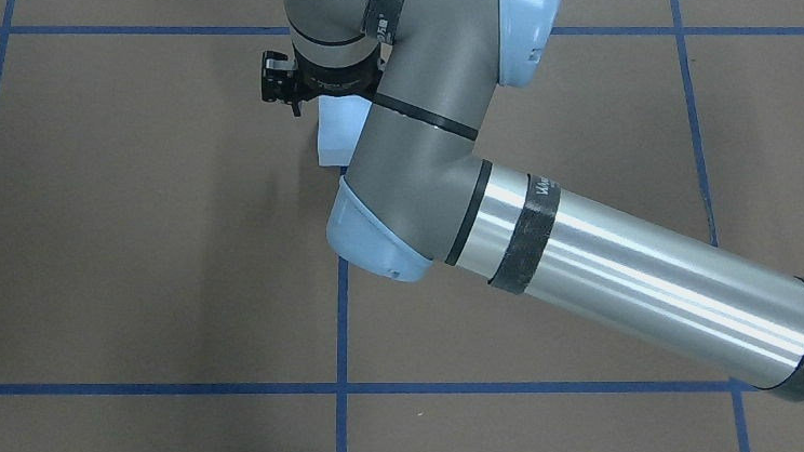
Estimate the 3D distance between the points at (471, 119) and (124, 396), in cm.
48.9
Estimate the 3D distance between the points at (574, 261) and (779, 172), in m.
0.503
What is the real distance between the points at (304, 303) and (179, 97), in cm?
27.4
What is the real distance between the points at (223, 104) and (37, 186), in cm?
21.9
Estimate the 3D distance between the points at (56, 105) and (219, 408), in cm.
38.2
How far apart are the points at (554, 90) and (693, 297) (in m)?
0.433
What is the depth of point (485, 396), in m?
0.759
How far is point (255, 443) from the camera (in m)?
0.737
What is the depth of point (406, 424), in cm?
74.8
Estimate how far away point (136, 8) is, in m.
0.907
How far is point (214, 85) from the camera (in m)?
0.873
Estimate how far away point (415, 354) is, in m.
0.768
